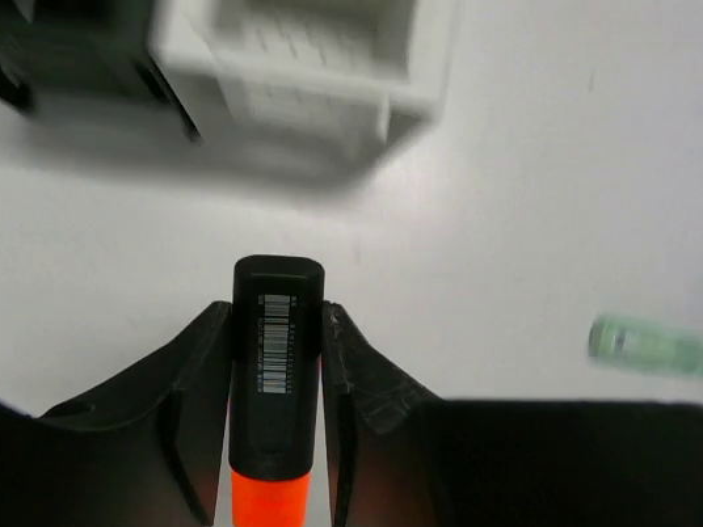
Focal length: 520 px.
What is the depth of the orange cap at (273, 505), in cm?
16.9
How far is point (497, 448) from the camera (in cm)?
3.2
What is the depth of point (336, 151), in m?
0.312
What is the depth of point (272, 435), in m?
0.148
